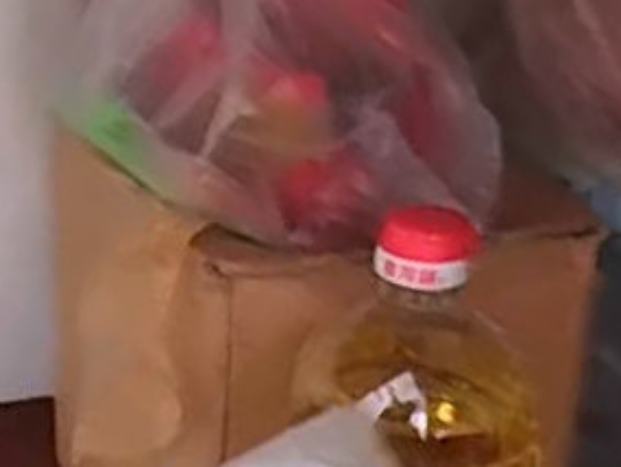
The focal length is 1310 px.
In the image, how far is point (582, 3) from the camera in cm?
64.8

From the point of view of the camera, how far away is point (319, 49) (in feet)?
1.770

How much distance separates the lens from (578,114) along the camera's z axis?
66.6cm

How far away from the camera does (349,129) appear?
0.551m

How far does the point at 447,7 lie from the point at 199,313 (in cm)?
45.2

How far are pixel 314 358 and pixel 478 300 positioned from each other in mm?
115

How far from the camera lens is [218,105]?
0.524 metres

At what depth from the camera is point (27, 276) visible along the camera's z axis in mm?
927

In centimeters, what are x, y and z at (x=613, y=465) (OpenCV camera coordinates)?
(16.9, 12.9, 74.9)

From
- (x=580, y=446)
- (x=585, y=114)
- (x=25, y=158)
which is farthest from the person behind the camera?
(x=25, y=158)

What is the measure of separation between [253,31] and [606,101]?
0.202 meters

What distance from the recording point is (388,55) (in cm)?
56.0

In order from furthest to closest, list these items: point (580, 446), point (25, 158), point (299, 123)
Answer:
point (25, 158), point (580, 446), point (299, 123)

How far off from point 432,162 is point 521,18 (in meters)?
0.141

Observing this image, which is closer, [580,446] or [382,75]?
[382,75]

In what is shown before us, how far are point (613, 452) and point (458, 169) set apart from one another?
244 mm

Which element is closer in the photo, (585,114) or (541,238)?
(541,238)

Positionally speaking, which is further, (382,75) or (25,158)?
(25,158)

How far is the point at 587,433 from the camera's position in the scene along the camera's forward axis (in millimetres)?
750

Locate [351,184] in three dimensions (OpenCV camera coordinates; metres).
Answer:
(0.018, -0.021, 0.567)

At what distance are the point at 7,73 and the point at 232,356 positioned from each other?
392 millimetres

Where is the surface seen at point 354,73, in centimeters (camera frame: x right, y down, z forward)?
(1.8, -6.7, 54.8)

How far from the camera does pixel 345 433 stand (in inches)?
15.99
